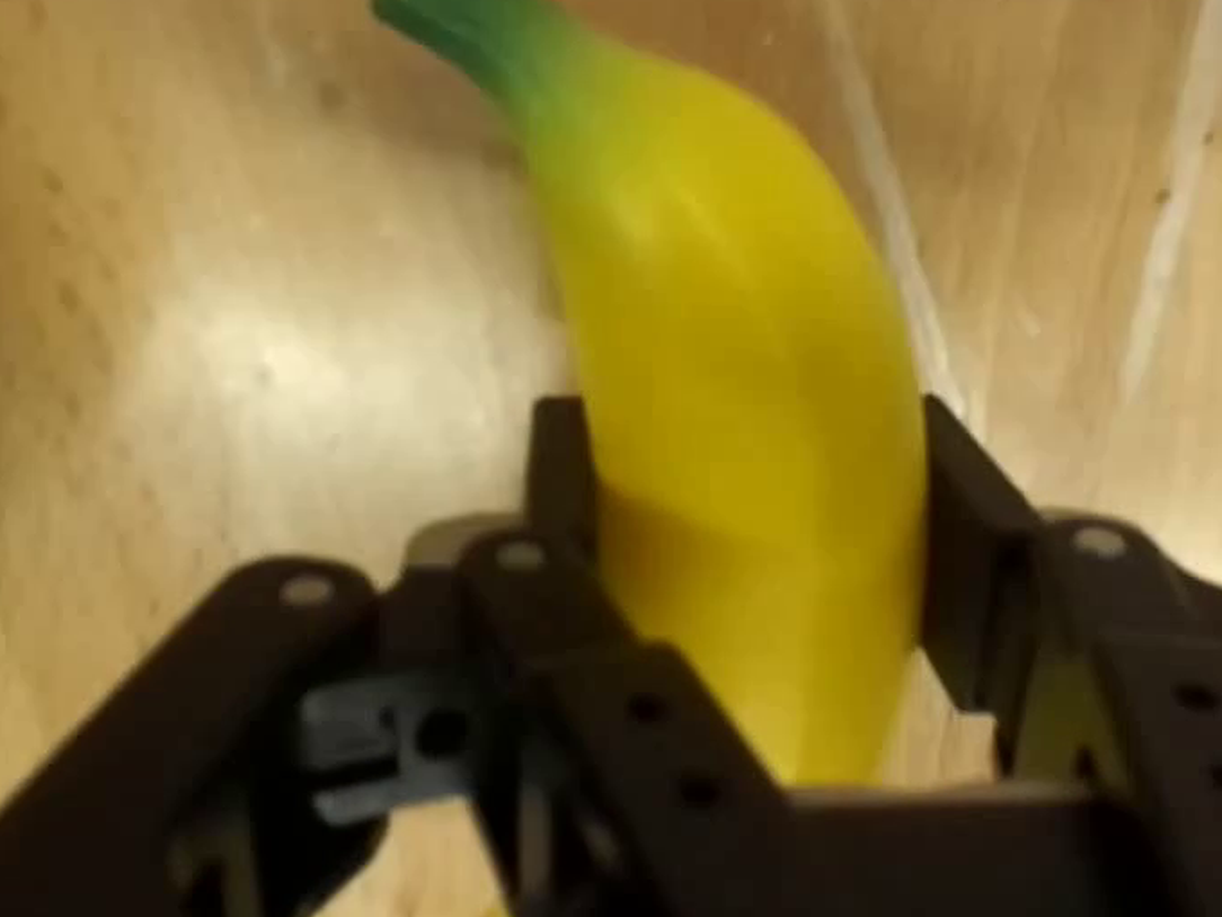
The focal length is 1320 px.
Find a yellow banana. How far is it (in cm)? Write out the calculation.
Position in the image: (748, 382)
Edge pixels: (579, 375), (876, 257)
Span in pixels = √((876 - 579)² + (375 - 257)²) = 320 px
Actual span ≈ 3.4 cm
Depth = focal length × actual span / span in pixels = 1320 × 3.4 / 320 = 14.0 cm
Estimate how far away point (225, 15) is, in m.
0.163
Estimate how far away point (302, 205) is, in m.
0.175
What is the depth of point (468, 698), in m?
0.119
